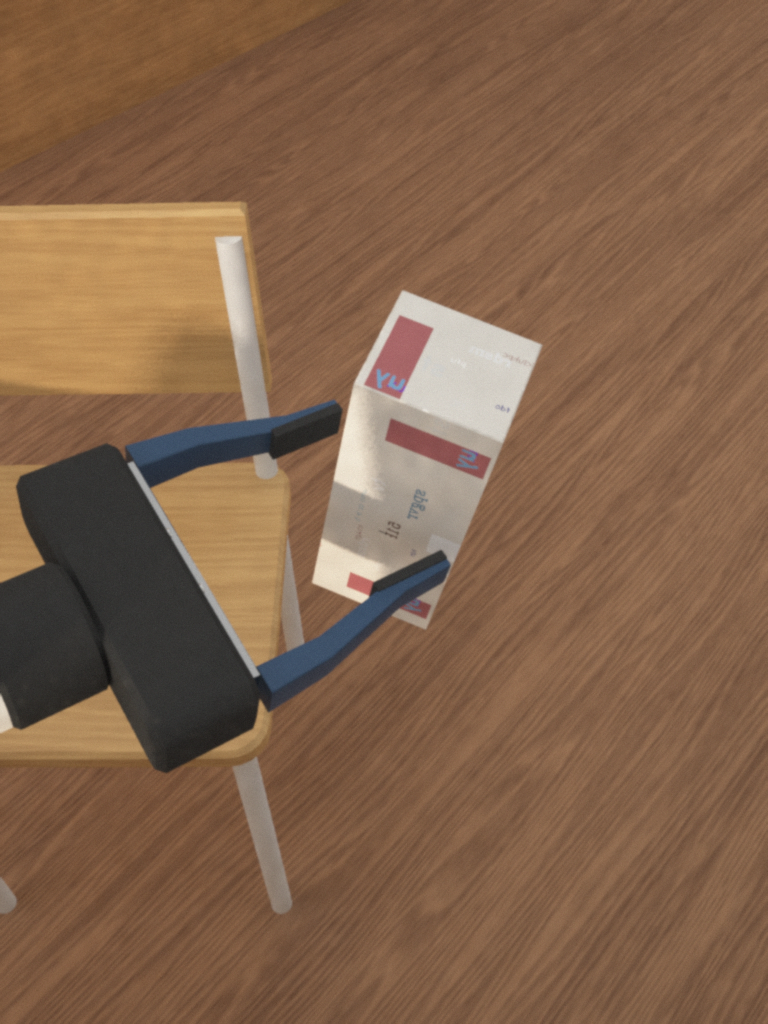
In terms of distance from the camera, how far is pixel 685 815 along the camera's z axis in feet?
5.304

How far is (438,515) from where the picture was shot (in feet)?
1.880

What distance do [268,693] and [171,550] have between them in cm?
8.1

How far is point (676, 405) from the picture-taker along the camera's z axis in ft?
7.020

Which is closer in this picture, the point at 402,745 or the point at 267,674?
the point at 267,674

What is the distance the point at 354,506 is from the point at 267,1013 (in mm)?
1090

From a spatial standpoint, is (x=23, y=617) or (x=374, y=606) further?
(x=374, y=606)

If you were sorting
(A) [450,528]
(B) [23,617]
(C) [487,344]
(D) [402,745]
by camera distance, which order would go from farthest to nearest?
1. (D) [402,745]
2. (A) [450,528]
3. (C) [487,344]
4. (B) [23,617]

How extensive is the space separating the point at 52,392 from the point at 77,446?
798mm

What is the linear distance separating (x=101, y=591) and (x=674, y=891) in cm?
124.9

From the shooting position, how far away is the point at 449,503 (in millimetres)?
561

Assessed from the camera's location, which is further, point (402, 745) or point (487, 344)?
point (402, 745)

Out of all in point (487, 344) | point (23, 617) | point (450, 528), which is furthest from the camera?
point (450, 528)

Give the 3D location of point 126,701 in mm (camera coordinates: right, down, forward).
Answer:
(-116, 86, 515)

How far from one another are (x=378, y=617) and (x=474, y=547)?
54.86 inches

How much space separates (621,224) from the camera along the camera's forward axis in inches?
98.49

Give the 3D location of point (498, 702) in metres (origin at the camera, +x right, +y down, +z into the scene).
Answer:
(0.175, 0.292, 1.743)

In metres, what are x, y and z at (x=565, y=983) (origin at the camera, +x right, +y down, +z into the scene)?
(0.235, 0.611, 1.474)

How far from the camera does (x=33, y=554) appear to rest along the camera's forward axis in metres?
1.368

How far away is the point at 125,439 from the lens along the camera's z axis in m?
2.126

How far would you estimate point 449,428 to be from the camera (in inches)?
20.32

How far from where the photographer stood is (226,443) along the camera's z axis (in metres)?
0.593

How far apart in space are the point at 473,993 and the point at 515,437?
3.263 feet
